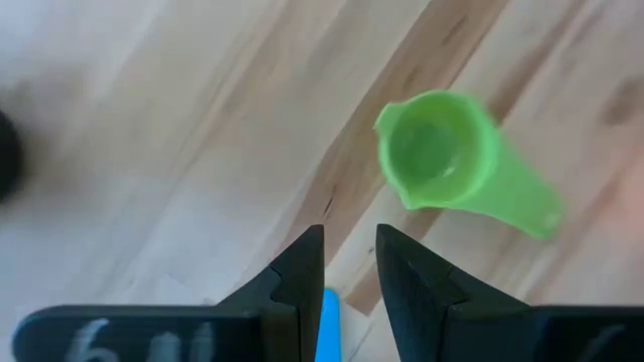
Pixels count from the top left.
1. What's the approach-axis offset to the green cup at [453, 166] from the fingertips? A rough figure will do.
about 10 cm
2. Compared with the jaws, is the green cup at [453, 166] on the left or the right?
right
